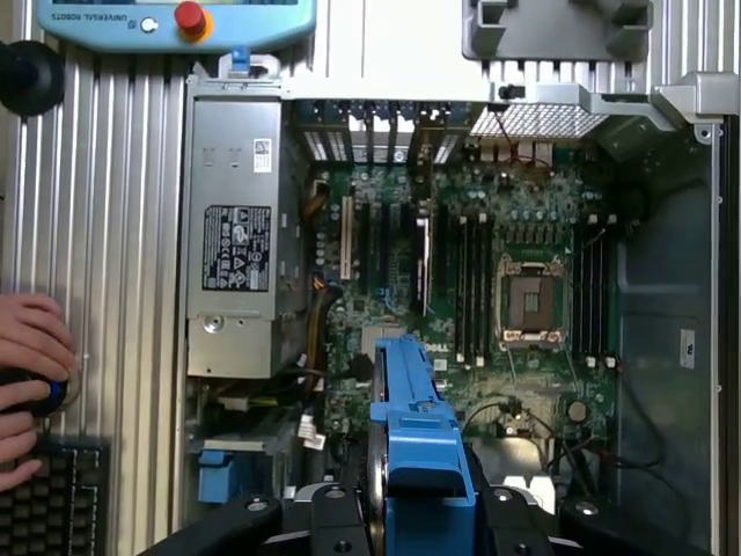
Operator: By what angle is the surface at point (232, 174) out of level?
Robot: ~1°
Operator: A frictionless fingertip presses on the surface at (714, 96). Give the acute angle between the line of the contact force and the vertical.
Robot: ~3°
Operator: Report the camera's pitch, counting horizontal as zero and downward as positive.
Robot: ~88°
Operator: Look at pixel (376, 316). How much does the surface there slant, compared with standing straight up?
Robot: ~88°
